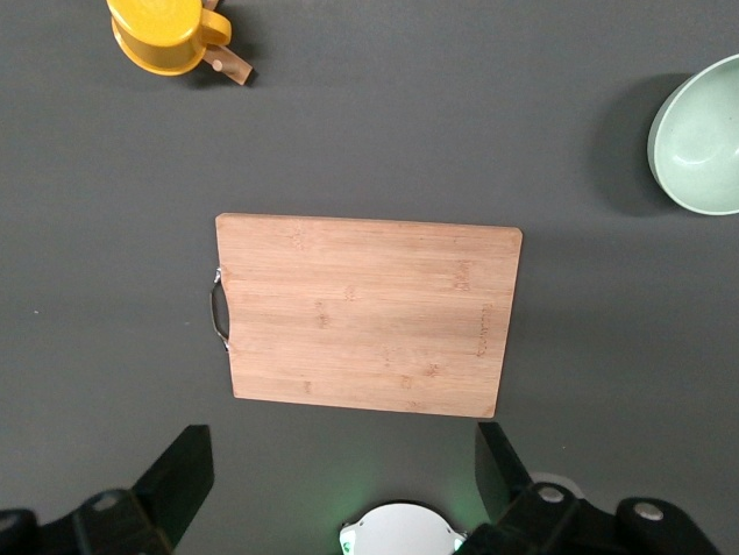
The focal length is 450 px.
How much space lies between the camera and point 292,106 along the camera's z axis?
45.9 cm

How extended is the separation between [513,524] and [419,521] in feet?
1.95

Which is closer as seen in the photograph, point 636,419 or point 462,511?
point 636,419

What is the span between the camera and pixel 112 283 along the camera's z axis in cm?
54.9

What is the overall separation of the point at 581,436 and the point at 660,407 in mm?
99

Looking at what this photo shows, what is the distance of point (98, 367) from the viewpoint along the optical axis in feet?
1.95

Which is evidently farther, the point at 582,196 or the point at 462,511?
the point at 462,511

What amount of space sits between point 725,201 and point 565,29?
8.67 inches

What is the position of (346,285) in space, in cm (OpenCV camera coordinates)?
(-2.6, 0.9, 50.9)

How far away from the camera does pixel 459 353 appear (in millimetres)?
525

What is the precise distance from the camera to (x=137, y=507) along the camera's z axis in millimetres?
103

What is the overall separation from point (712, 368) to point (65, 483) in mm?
894

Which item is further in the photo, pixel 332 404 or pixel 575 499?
pixel 332 404

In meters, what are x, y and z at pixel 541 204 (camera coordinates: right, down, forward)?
(0.180, -0.077, 0.469)

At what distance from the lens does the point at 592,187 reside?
1.506ft

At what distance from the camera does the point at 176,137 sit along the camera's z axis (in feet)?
1.58

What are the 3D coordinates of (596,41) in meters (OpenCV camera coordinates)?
(0.210, -0.219, 0.414)

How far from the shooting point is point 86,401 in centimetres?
61.6

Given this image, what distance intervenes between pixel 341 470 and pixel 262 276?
0.975ft

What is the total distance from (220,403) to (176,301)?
0.15 metres

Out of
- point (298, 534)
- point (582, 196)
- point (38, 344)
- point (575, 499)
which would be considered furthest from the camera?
point (298, 534)

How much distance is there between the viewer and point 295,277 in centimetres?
51.2

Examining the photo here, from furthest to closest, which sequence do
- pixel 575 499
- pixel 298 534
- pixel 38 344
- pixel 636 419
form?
pixel 298 534, pixel 38 344, pixel 636 419, pixel 575 499
